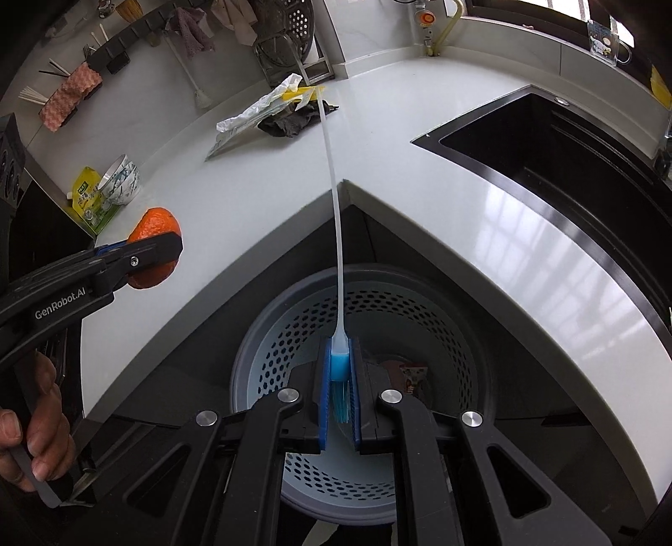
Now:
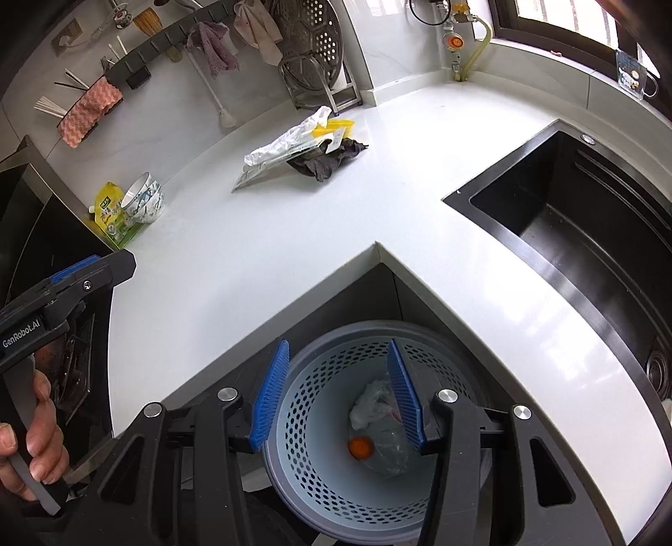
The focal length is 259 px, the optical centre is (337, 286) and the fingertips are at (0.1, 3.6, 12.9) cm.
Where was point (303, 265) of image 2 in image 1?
[269, 209]
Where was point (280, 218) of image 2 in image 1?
[249, 174]
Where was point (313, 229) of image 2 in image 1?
[281, 177]
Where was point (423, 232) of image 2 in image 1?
[392, 168]
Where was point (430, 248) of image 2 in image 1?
[400, 180]
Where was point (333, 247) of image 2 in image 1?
[299, 189]
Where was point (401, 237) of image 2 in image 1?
[369, 173]
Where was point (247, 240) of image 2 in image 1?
[216, 198]
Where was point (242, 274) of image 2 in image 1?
[209, 227]
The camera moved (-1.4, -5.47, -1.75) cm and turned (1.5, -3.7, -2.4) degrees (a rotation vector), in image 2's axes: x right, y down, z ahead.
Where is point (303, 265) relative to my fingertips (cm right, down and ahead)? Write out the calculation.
Match in image 1: (269, 209)
Lens distortion: too large to triangulate
Depth ≈ 28.0 cm
Right of the camera = (x - centre x) · depth / focal length = (303 - 337) · 28.0 / 259 = -3.7 cm
Down from the camera = (y - centre y) · depth / focal length = (265 - 286) · 28.0 / 259 = -2.3 cm
Offset = (right, down, depth) - fingertips = (-3.7, -2.3, 28.0) - (0.1, 3.6, 12.9) = (-3.8, -5.9, 15.1) cm
Is that point where the fingertips would close? no
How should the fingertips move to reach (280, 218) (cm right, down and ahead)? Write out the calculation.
Match in image 1: (249, 174)
Lens distortion: too large to triangulate
Depth ≈ 34.0 cm
Right of the camera ≈ -7.8 cm
Down from the camera ≈ -9.3 cm
Offset = (right, down, depth) - fingertips = (-7.8, -9.3, 34.0) - (0.1, 3.6, 12.9) = (-7.9, -12.9, 21.1) cm
Is that point where the fingertips would close? no
